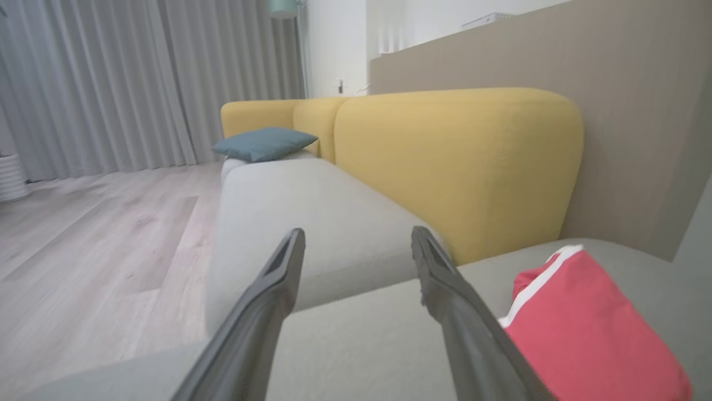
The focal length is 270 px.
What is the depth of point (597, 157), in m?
0.65
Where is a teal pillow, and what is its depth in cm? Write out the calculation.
Location: (263, 145)
Opposite edges: (221, 154), (312, 135)
Apparent size = √((312 - 221)² + (154 - 135)²) = 93 px
Actual size ≈ 55.0 cm
Depth = focal length · actual size / apparent size = 270 · 55.0 / 93 = 159.7 cm
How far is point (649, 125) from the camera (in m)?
0.55
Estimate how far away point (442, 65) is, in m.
1.11
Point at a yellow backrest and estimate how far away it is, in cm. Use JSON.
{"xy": [468, 153], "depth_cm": 62.5}
